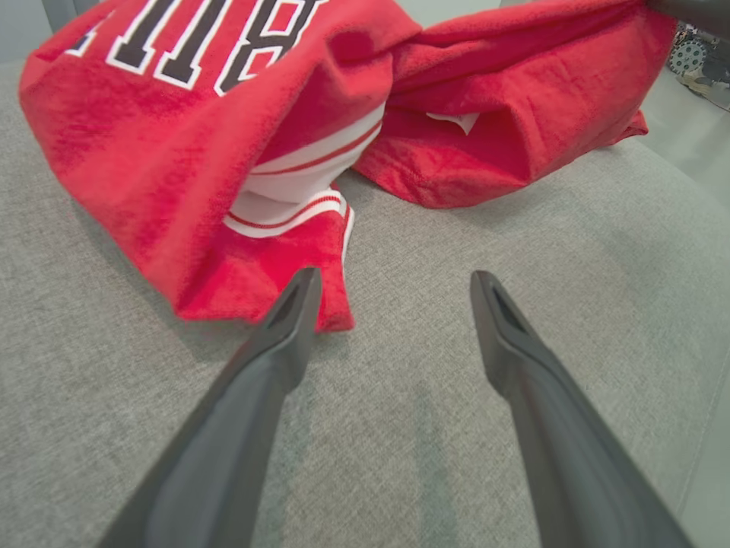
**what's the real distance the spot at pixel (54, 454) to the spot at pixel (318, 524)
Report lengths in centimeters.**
That's roughly 8.0 cm.

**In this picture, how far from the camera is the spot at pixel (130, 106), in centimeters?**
Somewhere near 12.5 cm.

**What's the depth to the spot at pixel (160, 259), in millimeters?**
112 mm, roughly.

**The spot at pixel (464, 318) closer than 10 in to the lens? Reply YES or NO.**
YES

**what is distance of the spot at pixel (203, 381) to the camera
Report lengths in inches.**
5.1 in from the camera.

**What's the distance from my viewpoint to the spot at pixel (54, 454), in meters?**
Its depth is about 0.107 m.

